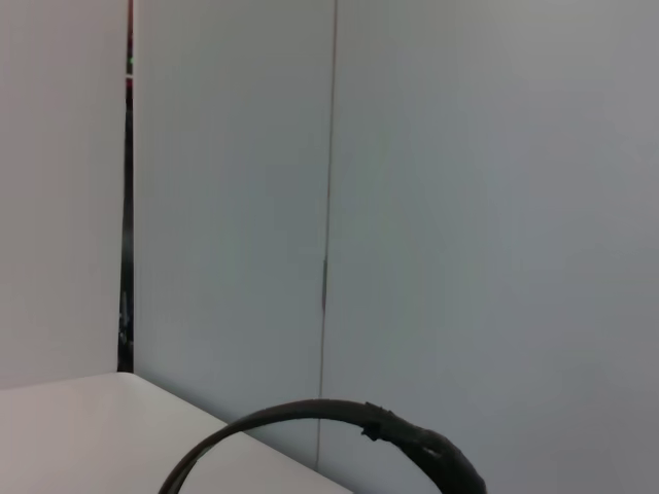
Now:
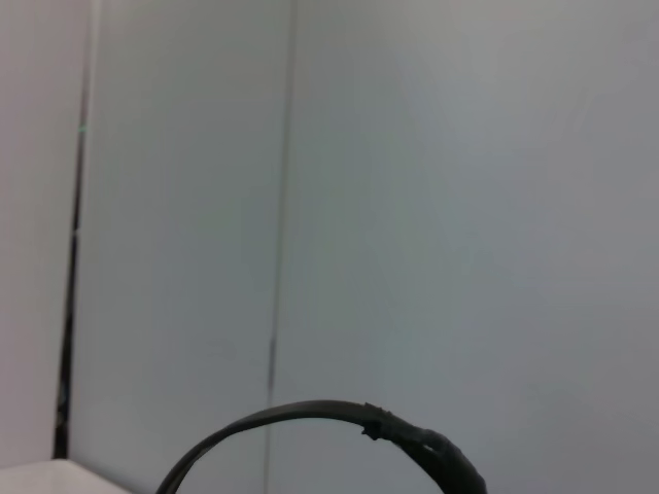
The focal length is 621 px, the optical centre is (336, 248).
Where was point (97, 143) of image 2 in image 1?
[148, 65]
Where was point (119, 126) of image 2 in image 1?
[169, 45]
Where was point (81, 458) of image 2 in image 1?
[148, 373]
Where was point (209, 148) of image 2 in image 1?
[259, 65]
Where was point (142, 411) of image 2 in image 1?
[201, 329]
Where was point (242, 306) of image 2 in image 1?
[295, 227]
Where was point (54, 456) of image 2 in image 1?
[119, 368]
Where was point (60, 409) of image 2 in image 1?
[123, 329]
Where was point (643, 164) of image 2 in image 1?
out of view
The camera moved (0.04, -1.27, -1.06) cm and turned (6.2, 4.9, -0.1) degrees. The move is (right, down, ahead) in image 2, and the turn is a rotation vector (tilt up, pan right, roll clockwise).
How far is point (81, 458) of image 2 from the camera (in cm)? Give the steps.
Same point in image 1: (148, 373)
Lens distortion: small
Without the rotation = (148, 373) rotated by (-6.2, -4.9, 0.1) degrees = (82, 449)
Parallax in y = 449 − 458 = -9 px, too small to triangulate
Depth by eye ≈ 82.9 cm
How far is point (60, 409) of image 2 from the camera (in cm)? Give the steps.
Same point in image 1: (123, 329)
Lens distortion: small
Without the rotation = (123, 329) rotated by (-6.2, -4.9, 0.1) degrees = (56, 402)
Parallax in y = 402 − 409 = -7 px, too small to triangulate
Depth by eye ≈ 83.8 cm
